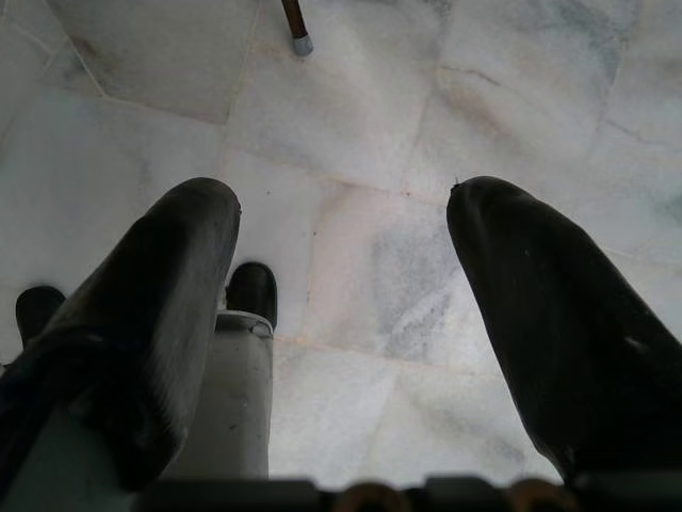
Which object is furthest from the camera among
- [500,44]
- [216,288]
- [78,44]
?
[500,44]

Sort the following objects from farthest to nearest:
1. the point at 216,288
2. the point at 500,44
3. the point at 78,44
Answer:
the point at 500,44, the point at 78,44, the point at 216,288

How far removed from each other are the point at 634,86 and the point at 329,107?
1.598 feet

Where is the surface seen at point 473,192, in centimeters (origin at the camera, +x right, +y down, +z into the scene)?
(2.8, -1.3, 9.2)

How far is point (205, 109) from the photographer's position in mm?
607

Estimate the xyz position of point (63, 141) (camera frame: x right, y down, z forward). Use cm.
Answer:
(-38.5, -15.1, 59.0)

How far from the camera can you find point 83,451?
0.064m

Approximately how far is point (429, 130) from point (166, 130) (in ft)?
1.256

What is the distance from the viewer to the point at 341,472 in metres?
0.674

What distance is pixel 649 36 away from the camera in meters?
0.674

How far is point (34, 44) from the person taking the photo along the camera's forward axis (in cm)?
57.8

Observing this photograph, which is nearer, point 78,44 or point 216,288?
point 216,288

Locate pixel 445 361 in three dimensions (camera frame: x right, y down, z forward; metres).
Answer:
(0.163, 0.173, 0.677)

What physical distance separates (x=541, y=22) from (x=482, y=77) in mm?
125

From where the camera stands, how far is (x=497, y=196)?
8.5 cm

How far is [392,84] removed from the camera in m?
0.636

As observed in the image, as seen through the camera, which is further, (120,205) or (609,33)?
(609,33)

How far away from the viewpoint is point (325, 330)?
0.653 m

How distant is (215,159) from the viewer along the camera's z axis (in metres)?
0.615

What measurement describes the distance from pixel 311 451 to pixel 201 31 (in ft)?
2.099

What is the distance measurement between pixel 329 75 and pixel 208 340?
602mm

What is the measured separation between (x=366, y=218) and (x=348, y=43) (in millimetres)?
255

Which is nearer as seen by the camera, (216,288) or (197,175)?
(216,288)
